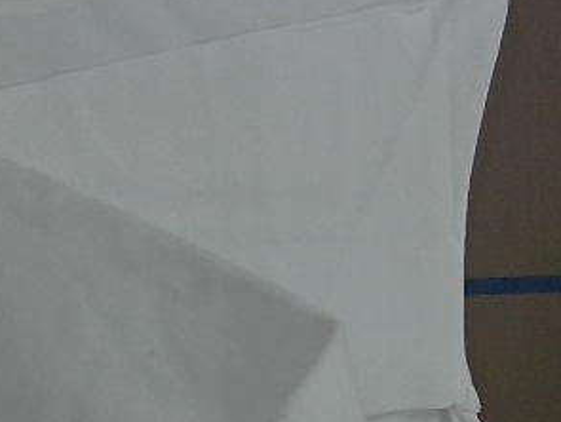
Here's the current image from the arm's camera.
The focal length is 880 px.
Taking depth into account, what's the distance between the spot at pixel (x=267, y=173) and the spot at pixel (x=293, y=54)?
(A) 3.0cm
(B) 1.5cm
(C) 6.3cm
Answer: (C)
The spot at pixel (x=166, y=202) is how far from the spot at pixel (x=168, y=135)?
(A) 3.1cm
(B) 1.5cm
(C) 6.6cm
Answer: (A)
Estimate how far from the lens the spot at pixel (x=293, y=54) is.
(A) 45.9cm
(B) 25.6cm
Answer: (A)
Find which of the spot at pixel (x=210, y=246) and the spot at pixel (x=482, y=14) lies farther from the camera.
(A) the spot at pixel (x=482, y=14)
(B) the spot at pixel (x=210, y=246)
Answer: (A)
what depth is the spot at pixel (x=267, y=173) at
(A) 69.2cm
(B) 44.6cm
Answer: (B)
